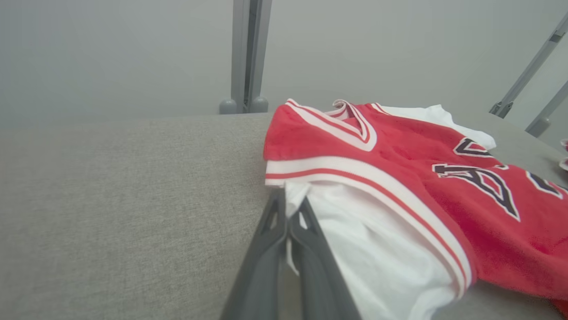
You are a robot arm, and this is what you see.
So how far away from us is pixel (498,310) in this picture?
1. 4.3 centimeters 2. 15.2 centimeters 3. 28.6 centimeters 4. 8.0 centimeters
2
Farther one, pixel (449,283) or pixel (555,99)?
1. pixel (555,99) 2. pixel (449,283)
1
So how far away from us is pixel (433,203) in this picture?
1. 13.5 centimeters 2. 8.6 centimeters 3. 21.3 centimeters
1
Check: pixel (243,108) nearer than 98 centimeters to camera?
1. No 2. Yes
2
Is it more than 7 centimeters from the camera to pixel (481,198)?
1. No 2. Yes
2
